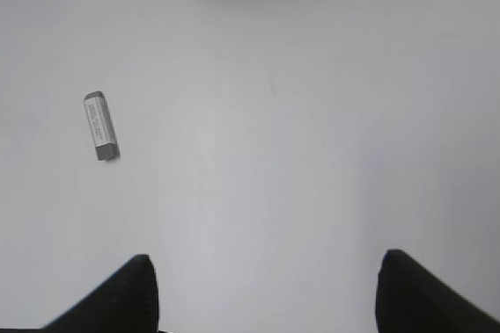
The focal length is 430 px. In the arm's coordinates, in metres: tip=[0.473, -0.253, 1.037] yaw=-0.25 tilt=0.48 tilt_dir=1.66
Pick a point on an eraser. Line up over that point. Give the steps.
Eraser: at (99, 120)
Spot straight below the gripper: (313, 232)
Error right in the picture ≈ -0.189 m
Error up in the picture ≈ 0.099 m
Picture right, in the arm's axes = (cos(yaw), sin(yaw)) = (cos(-0.25), sin(-0.25)) = (0.969, -0.247)
Picture up, in the arm's axes = (-sin(yaw), cos(yaw)) = (0.247, 0.969)
Move = error right × picture right + error up × picture up = -0.189 × (0.969, -0.247) + 0.099 × (0.247, 0.969) = (-0.159, 0.143) m
Goal = tip + move = (0.473, -0.253) + (-0.159, 0.143) = (0.314, -0.110) m
Length of the move = √((-0.159)² + 0.143²) = 0.214 m
Lined up already (within 0.02 m)? 0.214 ≥ 0.02, so no
